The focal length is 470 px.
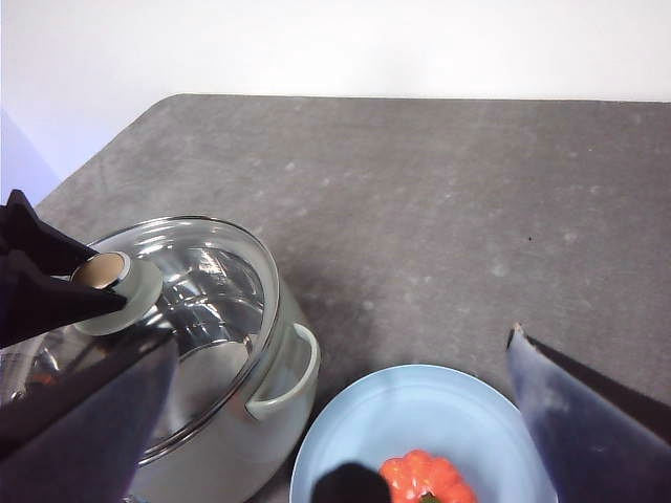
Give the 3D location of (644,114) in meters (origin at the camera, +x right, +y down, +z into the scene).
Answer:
(0.396, -0.179, 0.626)

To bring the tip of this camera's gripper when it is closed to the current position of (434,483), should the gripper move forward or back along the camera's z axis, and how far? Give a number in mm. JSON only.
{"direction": "forward", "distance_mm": 191}

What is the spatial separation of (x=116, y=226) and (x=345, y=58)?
17.87 inches

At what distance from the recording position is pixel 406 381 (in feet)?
1.400

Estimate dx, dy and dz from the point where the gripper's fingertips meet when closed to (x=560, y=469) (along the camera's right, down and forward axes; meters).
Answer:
(0.048, 0.023, -0.029)

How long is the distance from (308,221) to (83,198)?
426 mm

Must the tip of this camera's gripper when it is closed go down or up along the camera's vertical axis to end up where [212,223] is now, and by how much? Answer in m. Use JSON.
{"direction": "up", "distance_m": 0.051}

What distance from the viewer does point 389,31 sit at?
0.726 m

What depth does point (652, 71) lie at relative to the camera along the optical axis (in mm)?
620

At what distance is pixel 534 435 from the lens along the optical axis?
116 mm

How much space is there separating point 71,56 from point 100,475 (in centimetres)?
119.5

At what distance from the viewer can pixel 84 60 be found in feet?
3.415

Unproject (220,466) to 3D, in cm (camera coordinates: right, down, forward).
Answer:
(-8.8, 15.4, 33.8)

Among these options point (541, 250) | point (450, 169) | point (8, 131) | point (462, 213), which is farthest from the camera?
point (8, 131)

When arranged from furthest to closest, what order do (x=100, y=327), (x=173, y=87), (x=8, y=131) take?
(x=8, y=131)
(x=173, y=87)
(x=100, y=327)

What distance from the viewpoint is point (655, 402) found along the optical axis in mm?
91

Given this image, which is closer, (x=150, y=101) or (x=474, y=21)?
(x=474, y=21)

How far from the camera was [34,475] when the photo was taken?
2.96 inches

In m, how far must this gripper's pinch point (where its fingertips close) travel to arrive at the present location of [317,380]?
0.342

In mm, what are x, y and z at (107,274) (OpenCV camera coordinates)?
(-167, 17, 336)

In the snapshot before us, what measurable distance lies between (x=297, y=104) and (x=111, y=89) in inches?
19.79

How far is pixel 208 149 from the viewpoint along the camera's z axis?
2.688 ft

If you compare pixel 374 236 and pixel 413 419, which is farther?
pixel 374 236

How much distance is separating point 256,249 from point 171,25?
67.3cm

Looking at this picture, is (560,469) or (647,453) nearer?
(647,453)

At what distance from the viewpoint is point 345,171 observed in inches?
27.08
